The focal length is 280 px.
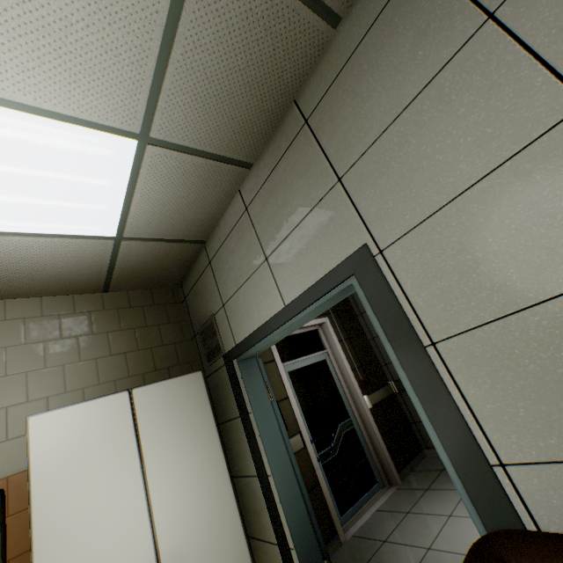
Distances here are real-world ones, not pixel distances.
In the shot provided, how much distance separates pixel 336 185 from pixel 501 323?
3.38ft

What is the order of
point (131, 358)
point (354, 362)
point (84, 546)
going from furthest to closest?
point (354, 362) > point (131, 358) > point (84, 546)

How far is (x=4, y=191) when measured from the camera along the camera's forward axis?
167cm

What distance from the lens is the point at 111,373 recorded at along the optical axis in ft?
8.94

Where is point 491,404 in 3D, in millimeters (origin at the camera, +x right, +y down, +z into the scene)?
(816, 477, 1095)

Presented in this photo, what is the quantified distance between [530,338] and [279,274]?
139cm

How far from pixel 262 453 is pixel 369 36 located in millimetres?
2855

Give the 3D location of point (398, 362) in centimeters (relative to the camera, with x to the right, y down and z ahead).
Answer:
(57, 40, 139)

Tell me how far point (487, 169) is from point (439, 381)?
2.88ft

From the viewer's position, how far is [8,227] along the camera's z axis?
190 cm

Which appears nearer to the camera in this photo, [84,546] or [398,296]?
[398,296]

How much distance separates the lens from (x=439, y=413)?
1.23 metres

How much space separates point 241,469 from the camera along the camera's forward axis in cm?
260

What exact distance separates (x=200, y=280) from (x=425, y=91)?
252cm

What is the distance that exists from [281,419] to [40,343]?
2287 millimetres

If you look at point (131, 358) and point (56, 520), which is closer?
point (56, 520)

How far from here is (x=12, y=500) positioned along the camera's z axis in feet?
6.60

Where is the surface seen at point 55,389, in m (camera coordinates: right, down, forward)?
(-1.96, 0.94, 2.44)

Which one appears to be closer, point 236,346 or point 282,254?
point 282,254

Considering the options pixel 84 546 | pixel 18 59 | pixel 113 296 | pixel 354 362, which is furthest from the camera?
pixel 354 362

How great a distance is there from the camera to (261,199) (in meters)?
2.15

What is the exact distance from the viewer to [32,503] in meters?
1.65

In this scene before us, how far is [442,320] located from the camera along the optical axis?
1.21 m
